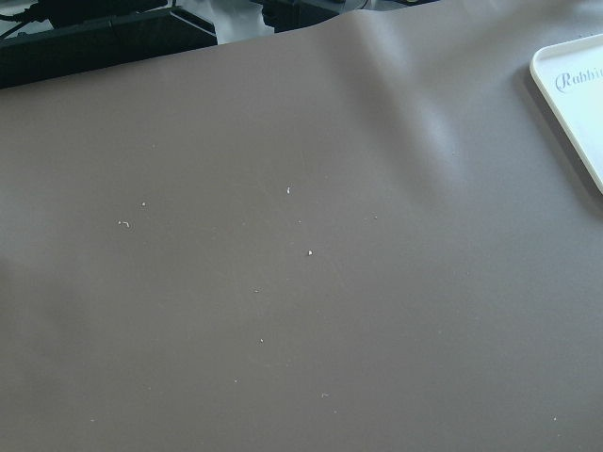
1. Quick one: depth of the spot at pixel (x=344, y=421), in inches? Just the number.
15.3
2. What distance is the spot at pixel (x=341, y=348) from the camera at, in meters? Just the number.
0.409
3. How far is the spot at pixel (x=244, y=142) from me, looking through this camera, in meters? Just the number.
0.474
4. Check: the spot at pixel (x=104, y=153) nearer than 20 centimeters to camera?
no
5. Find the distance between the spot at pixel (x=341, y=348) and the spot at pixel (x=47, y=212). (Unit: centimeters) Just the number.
31.5
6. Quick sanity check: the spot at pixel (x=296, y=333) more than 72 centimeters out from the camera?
no
